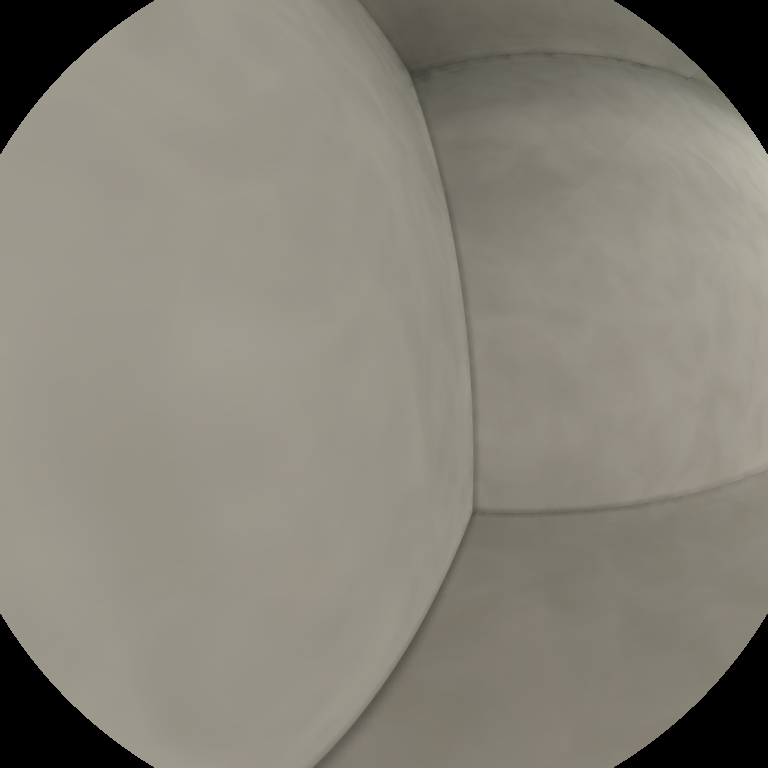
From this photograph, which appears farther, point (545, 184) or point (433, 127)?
point (433, 127)

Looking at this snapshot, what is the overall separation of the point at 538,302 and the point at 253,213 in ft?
4.73

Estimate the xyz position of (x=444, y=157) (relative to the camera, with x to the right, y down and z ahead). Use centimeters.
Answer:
(44.4, -166.4, 145.4)

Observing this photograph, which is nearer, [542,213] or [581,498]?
[581,498]

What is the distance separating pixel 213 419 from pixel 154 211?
0.19 meters

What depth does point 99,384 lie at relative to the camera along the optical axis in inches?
4.21

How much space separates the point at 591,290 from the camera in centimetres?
110.6

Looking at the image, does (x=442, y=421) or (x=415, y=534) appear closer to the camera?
(x=415, y=534)

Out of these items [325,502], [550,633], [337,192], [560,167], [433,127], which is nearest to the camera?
[325,502]

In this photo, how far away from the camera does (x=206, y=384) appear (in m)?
0.19

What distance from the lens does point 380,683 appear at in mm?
362

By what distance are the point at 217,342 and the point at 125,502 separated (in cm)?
15.2

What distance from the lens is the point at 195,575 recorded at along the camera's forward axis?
0.15 m

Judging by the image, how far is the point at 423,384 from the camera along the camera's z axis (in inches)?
26.87

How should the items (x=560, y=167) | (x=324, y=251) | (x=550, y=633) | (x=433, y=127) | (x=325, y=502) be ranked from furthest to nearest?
1. (x=433, y=127)
2. (x=560, y=167)
3. (x=550, y=633)
4. (x=324, y=251)
5. (x=325, y=502)

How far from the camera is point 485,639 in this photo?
49.1 cm

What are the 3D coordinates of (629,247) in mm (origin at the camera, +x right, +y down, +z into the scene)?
(1431, -795, 957)

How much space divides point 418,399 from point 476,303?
39.95 inches

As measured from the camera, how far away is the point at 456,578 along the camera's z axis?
2.719ft

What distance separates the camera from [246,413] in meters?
0.23

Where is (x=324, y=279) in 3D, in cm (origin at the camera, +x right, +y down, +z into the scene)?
(-8.1, -14.2, 34.2)

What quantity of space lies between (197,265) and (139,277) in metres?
0.06

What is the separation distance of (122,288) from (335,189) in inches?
14.70
